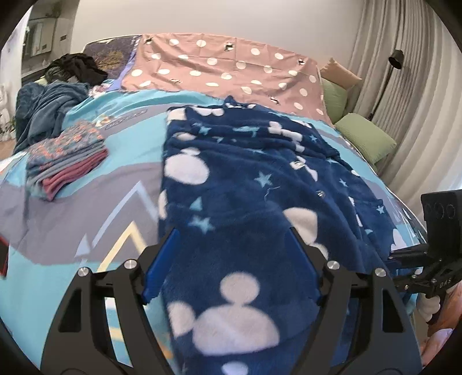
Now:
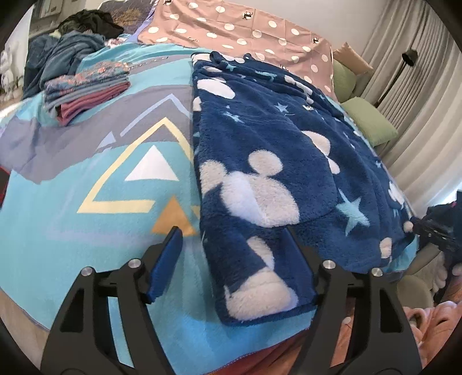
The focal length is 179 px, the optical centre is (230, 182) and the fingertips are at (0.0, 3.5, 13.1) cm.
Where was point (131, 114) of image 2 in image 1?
[102, 212]
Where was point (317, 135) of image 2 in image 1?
[304, 211]
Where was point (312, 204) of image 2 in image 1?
[294, 323]
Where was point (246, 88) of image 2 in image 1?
[222, 159]
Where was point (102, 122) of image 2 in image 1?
[78, 214]
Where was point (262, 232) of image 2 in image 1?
[240, 357]
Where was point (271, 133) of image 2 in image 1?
[247, 236]
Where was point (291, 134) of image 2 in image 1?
[272, 231]
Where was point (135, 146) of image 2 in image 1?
[106, 265]
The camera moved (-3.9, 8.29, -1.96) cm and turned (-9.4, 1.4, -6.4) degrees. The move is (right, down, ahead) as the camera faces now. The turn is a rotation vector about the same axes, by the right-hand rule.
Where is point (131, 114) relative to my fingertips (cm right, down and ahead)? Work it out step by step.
Same point in image 1: (102, 212)
Lens distortion: too large to triangulate
Estimated depth ≈ 20.6 cm
Right of the camera ≈ -13.7 cm
Down from the camera ≈ -9.5 cm
From the fingertips = (right, down, depth) − fingertips = (-13.7, -9.5, 20.6) − (0.0, 3.5, 13.1) = (-13.7, -13.0, 7.5) cm
Between the fingers? no
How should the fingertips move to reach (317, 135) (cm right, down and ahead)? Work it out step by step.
Same point in image 1: (304, 211)
Lens distortion: too large to triangulate
Estimated depth ≈ 23.2 cm
Right of the camera ≈ 12.7 cm
Down from the camera ≈ -7.0 cm
From the fingertips = (right, down, depth) − fingertips = (12.7, -7.0, 23.2) − (0.0, 3.5, 13.1) = (12.7, -10.5, 10.1) cm
Between the fingers? no
